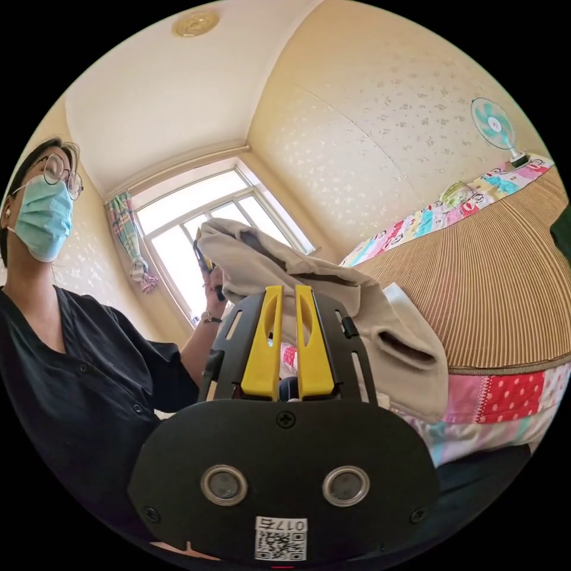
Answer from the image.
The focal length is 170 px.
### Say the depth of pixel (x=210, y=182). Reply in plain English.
Pixel (x=210, y=182) is at a depth of 8.8 feet.

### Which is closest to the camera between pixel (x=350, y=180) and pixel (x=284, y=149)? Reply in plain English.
Comparing pixel (x=350, y=180) and pixel (x=284, y=149), the smaller distance from the camera belongs to pixel (x=350, y=180).

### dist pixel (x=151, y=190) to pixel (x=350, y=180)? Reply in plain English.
The vector from pixel (x=151, y=190) to pixel (x=350, y=180) has a length of 10.7 feet.

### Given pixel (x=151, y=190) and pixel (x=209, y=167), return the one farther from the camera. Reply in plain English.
Comparing pixel (x=151, y=190) with pixel (x=209, y=167), the object at greater depth is pixel (x=209, y=167).

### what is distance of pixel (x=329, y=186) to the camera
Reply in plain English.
The camera depth at pixel (x=329, y=186) is 7.4 feet.

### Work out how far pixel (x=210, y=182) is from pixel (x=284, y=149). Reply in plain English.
From pixel (x=210, y=182) to pixel (x=284, y=149) it is 5.1 feet.

